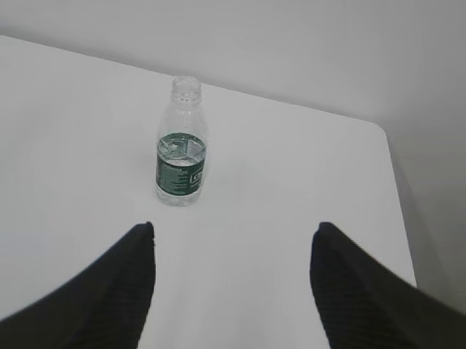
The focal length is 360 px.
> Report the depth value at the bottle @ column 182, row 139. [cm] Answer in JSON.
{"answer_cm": 39.5}
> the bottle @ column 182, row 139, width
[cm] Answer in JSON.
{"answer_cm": 5.6}
